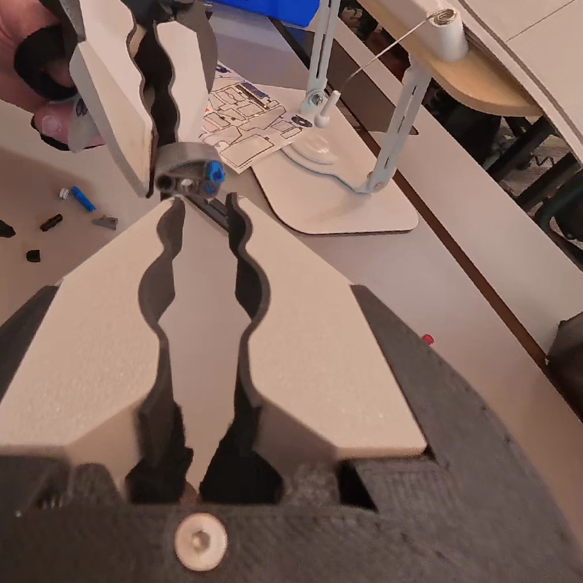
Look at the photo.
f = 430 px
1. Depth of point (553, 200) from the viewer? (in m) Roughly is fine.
Looks like 1.23 metres.
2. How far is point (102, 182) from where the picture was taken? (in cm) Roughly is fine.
30 centimetres from the camera.
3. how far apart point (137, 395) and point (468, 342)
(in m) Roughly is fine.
That's roughly 0.36 metres.
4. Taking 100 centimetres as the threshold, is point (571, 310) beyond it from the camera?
no
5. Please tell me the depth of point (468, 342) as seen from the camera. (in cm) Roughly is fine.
39 centimetres or so.
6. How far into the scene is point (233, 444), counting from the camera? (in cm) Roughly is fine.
Its depth is about 24 centimetres.
